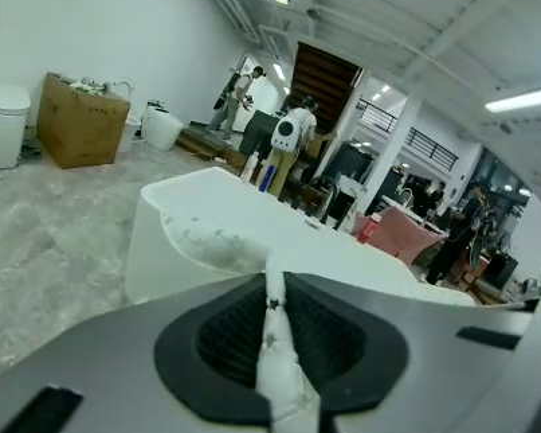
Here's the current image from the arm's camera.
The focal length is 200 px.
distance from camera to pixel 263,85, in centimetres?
551.1 cm, roughly.
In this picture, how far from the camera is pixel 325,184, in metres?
That's 3.611 m.
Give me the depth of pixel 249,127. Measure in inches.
That's 132.3 in.
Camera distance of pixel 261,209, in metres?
It's 1.057 m away.
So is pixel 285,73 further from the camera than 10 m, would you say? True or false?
False
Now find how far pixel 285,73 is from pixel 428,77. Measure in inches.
155.3 in or so.
